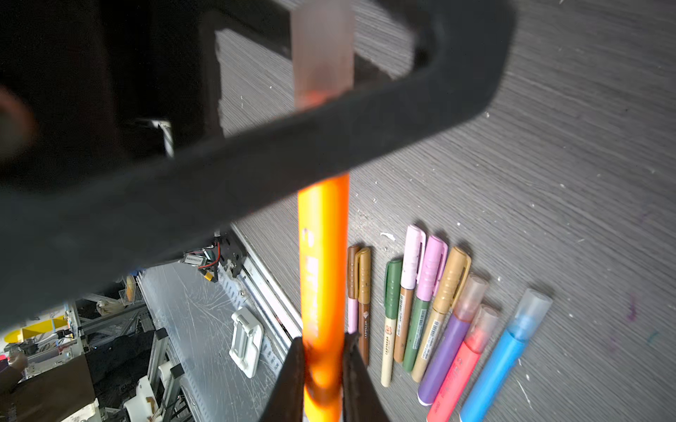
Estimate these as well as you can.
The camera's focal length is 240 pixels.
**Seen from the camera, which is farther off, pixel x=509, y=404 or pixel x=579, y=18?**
pixel x=509, y=404

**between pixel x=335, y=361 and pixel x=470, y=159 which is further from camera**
Pixel x=470, y=159 is deeper.

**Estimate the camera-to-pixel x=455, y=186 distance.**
Roughly 20.3cm.

